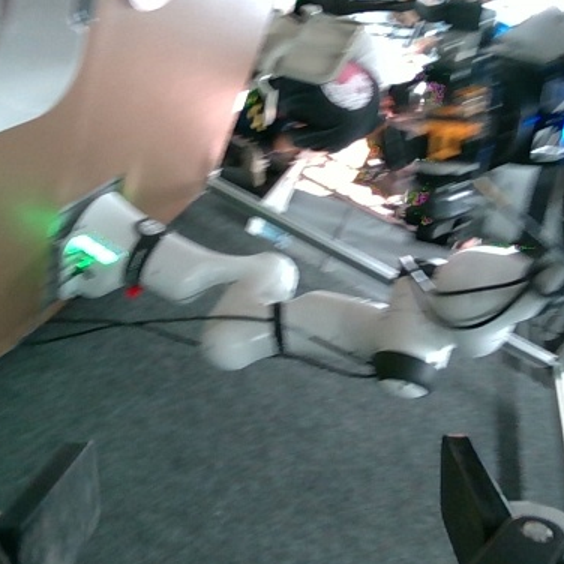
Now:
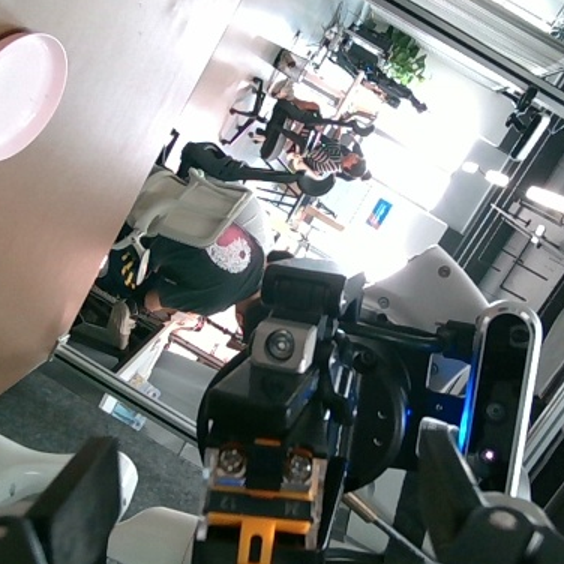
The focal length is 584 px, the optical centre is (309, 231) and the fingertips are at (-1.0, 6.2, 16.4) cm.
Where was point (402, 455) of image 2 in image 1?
[520, 153]
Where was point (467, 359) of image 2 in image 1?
out of view
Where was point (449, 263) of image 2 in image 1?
out of view
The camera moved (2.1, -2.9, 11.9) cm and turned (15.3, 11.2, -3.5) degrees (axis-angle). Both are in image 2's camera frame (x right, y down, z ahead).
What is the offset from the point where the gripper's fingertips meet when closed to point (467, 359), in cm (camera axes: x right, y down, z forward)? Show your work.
In image 1: out of view, so can't triangulate
Depth ~ 22.9 cm
Right of the camera = (x - centre x) * depth / focal length = (467 - 309) * 22.9 / 584 = 6.2 cm
Down from the camera = (y - centre y) * depth / focal length = (359 - 231) * 22.9 / 584 = 5.0 cm
Offset = (right, down, depth) - fingertips = (6.2, 5.0, 22.9) - (-1.0, 6.2, 16.4) = (7.2, -1.2, 6.5) cm
Between the fingers? no
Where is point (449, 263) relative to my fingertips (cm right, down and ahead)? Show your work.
In image 1: out of view, so can't triangulate
Depth ~ 26.7 cm
Right of the camera = (x - centre x) * depth / focal length = (449 - 309) * 26.7 / 584 = 6.4 cm
Down from the camera = (y - centre y) * depth / focal length = (263 - 231) * 26.7 / 584 = 1.5 cm
Offset = (right, down, depth) - fingertips = (6.4, 1.5, 26.7) - (-1.0, 6.2, 16.4) = (7.4, -4.7, 10.3) cm
Between the fingers? no
